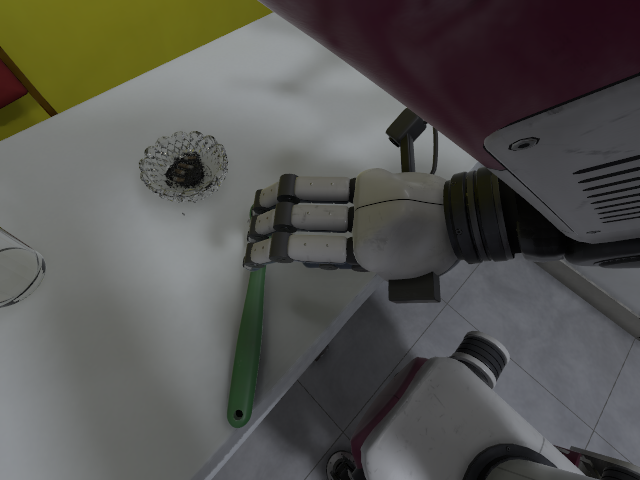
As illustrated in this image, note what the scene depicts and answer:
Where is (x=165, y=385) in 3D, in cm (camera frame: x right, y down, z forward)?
(-15.4, 14.5, 30.5)

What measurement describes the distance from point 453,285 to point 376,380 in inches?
19.32

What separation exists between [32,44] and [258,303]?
109.3cm

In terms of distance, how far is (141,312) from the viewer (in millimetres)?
336

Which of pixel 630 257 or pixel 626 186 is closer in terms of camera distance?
pixel 626 186

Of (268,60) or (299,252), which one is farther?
(268,60)

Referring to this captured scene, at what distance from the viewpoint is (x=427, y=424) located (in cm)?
51.1

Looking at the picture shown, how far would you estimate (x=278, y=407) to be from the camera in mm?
993

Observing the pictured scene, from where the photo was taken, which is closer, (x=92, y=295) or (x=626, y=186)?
(x=626, y=186)

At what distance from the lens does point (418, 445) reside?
49.6cm

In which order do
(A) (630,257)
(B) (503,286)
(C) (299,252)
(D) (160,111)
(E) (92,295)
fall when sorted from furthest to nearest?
(B) (503,286) → (D) (160,111) → (E) (92,295) → (C) (299,252) → (A) (630,257)

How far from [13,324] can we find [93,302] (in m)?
0.08

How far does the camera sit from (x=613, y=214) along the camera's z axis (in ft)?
0.30

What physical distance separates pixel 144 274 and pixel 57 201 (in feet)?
0.53

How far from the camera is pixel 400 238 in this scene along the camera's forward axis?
0.614 ft

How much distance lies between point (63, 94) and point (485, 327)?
166.5cm

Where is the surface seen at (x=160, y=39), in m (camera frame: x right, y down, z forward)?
(-0.561, -0.705, 1.078)

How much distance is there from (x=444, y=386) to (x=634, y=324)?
1148mm

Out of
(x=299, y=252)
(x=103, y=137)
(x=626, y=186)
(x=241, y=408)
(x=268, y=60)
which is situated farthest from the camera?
(x=268, y=60)

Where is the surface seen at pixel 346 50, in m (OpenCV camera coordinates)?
(0.003, -0.020, 0.033)

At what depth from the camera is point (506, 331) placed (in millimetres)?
1163

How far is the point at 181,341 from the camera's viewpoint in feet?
1.07

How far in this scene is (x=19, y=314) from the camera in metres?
0.33
